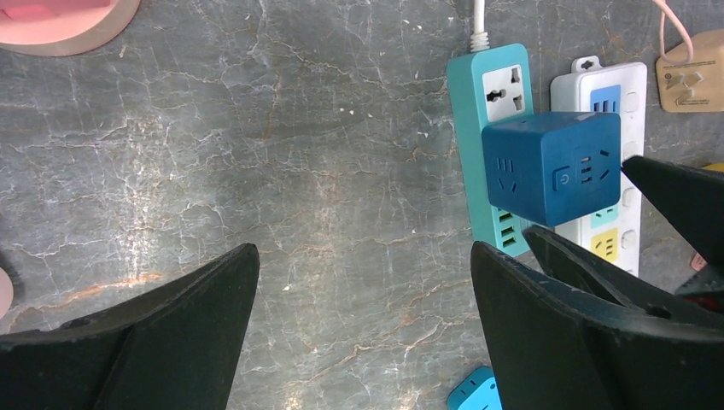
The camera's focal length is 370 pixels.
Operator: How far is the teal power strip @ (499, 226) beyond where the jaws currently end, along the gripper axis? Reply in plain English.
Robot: In the gripper's forward direction, the gap from the tips to the teal power strip @ (499, 226) measures 3.4 inches.
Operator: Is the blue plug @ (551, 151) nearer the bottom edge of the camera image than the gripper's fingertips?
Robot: Nope.
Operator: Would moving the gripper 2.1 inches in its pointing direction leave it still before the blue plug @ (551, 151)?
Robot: Yep.
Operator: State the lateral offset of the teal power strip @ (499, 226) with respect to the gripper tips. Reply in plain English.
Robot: The left-right offset of the teal power strip @ (499, 226) with respect to the end effector is 4.1 inches right.
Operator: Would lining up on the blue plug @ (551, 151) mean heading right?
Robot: Yep.
